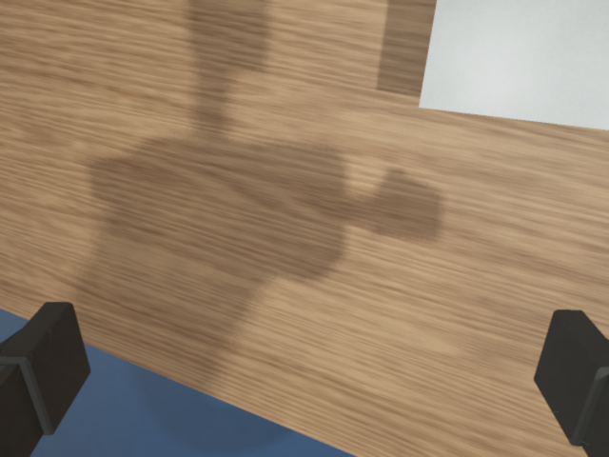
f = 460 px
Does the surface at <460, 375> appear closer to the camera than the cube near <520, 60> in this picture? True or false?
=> false
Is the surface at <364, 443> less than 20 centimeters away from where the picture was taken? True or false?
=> false
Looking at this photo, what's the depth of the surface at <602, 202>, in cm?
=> The surface at <602, 202> appears at a camera distance of 20.0 centimeters.
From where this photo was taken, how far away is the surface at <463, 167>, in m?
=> Measured from the camera, the surface at <463, 167> is 0.216 meters away.
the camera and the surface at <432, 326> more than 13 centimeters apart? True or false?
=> true
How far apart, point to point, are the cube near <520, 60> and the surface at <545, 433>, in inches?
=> The distance of the cube near <520, 60> from the surface at <545, 433> is about 7.8 inches.
